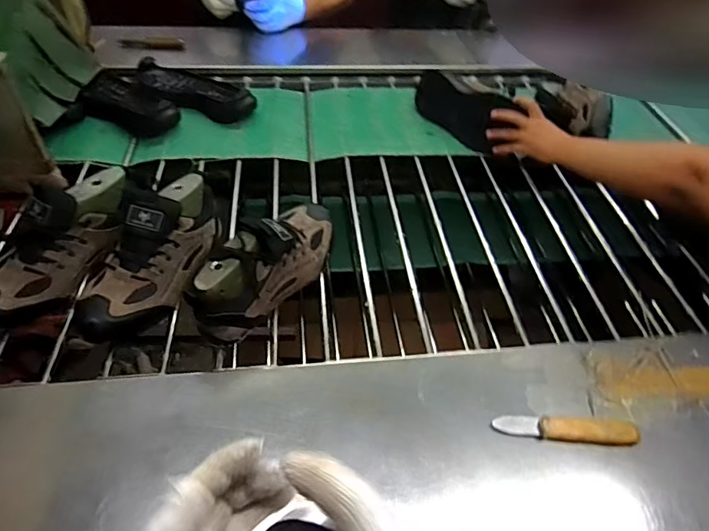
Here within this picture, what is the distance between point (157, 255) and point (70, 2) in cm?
80.7

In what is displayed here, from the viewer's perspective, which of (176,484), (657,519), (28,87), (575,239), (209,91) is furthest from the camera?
(575,239)

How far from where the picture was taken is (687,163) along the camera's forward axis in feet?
2.324

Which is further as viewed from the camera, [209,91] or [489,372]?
[209,91]

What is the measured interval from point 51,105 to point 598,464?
3.372ft

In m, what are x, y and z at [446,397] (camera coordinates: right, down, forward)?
(0.109, 0.158, 0.579)

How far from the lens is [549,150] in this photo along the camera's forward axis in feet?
2.911

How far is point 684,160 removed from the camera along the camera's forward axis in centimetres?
71.2

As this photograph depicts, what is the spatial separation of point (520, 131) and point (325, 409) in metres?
0.637

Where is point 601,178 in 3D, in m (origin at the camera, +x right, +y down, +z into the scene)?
(0.428, -0.151, 0.839)

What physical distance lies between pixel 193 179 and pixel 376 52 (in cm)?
104.4

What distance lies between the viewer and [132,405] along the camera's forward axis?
55.7 cm

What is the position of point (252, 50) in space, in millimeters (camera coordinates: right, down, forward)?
(-271, -573, 1290)

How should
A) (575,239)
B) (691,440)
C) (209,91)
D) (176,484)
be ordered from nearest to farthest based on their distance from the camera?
(176,484) → (691,440) → (209,91) → (575,239)

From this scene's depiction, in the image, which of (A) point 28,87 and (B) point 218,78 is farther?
(B) point 218,78

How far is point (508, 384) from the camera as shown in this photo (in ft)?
1.953

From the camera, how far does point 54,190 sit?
631 millimetres

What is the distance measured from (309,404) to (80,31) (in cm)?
106.9

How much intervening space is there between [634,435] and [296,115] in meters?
0.848

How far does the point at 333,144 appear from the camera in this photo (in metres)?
0.991

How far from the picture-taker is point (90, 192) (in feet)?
2.219

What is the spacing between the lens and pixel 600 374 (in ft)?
2.009
